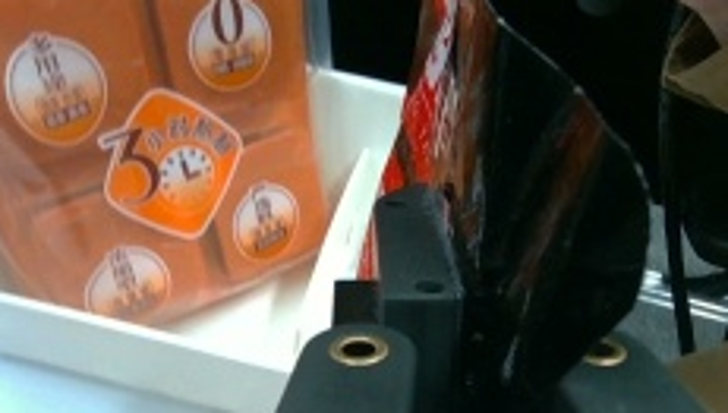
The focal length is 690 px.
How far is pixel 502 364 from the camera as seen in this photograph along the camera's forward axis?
7.9 centimetres

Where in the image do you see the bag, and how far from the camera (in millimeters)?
(133, 133), 260 millimeters

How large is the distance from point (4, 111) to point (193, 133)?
68 millimetres

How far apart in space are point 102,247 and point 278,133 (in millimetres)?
88

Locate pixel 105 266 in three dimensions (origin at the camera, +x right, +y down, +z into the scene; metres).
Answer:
(-0.099, 0.023, 0.264)

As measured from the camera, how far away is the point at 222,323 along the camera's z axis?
31.4 centimetres

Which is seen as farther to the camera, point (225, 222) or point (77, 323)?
point (225, 222)

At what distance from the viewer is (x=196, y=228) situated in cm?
28.6

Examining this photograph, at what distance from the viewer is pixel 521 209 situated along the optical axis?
77 millimetres

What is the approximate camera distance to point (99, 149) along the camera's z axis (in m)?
0.253

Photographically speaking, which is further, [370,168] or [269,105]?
[370,168]

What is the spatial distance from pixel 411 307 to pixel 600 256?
0.025 m

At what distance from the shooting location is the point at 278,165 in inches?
12.06

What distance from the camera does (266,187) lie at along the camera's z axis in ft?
0.999

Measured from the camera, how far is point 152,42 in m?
0.255

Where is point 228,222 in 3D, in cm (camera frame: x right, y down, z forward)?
(-5.7, 0.7, 29.5)

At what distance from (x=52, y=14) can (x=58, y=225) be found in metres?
0.073

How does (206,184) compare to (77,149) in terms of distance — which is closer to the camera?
(77,149)
